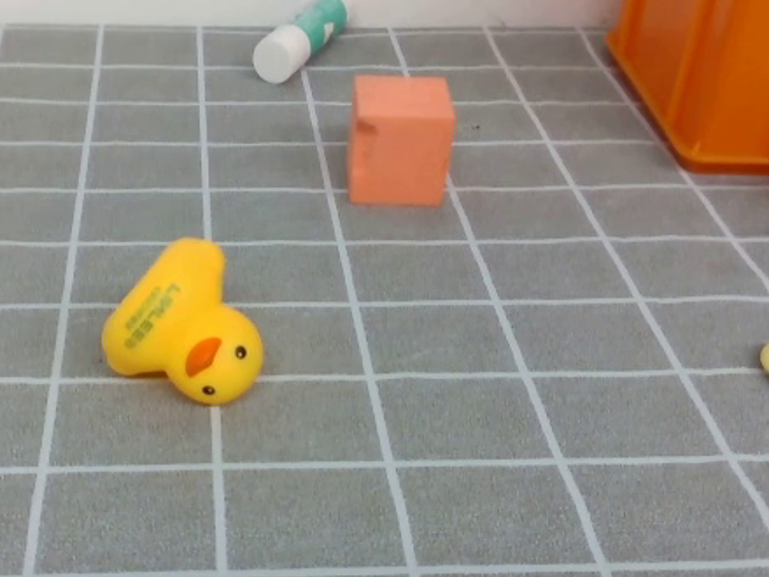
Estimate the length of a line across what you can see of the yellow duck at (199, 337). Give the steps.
Real size ≈ 4.4 cm
Edge pixels: (136, 283), (252, 382)
Size in pixels = sqrt((252 - 136)^2 + (382 - 283)^2) = 153 px
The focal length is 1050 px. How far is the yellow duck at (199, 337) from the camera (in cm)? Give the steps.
Depth = focal length * real size / size in pixels = 1050 * 4.4 / 153 = 30.2 cm
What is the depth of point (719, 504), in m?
0.292
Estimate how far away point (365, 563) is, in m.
0.272
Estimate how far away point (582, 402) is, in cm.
32.4
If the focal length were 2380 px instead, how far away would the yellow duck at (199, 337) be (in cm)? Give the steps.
Depth = focal length * real size / size in pixels = 2380 * 4.4 / 153 = 68.4 cm
